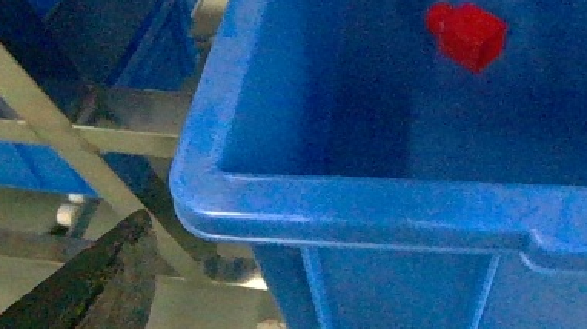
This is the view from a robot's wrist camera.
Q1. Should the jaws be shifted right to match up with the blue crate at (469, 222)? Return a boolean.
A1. true

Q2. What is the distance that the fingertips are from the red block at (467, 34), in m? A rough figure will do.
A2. 0.36

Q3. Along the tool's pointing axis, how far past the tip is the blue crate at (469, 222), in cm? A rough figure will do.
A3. 7

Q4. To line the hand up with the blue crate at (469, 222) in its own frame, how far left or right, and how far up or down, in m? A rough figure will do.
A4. 0.02 to the right and 0.06 down

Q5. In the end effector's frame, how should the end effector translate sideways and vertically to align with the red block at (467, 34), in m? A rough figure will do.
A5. 0.07 to the right and 0.12 down

